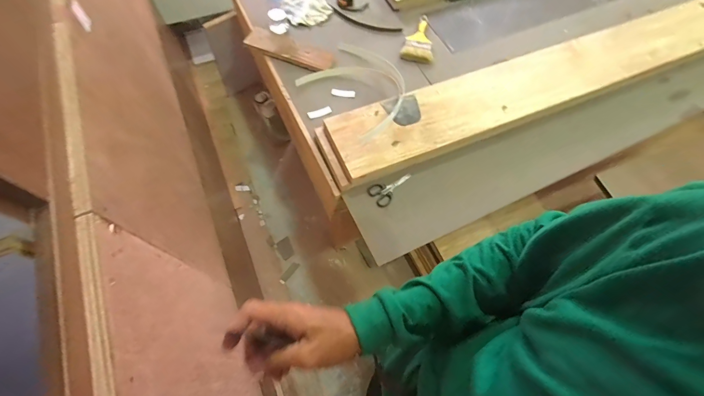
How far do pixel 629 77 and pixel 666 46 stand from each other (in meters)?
0.246

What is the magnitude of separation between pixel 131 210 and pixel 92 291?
0.175m

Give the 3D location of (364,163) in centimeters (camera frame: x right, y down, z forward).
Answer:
(3.5, -9.5, 87.7)

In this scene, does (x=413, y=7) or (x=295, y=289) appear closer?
(x=413, y=7)

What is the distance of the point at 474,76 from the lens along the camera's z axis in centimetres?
103.7

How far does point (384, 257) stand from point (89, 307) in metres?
0.644

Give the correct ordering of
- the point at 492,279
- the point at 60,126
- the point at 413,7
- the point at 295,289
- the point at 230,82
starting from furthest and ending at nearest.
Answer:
1. the point at 230,82
2. the point at 295,289
3. the point at 413,7
4. the point at 60,126
5. the point at 492,279

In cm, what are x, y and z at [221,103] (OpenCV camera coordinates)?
(-77.2, -56.1, 192.0)

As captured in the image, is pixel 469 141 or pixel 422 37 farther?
pixel 422 37

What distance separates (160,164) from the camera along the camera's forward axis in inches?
28.86

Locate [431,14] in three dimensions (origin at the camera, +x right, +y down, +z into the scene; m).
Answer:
(0.319, -0.740, 1.305)

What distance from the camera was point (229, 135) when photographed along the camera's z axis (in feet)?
5.932

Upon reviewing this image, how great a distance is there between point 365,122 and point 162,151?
0.536 m

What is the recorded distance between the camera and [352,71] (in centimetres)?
108.2

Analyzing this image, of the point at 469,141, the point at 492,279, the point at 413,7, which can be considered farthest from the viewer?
the point at 413,7

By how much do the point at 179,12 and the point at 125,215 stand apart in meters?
1.614

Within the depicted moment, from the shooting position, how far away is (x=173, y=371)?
1.418ft

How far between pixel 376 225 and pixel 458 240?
22.60 inches

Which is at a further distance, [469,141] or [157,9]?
[157,9]

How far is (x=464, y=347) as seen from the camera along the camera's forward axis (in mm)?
354

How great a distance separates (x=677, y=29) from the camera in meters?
1.227

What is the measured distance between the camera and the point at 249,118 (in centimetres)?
181.1

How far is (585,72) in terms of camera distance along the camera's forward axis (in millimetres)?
1127
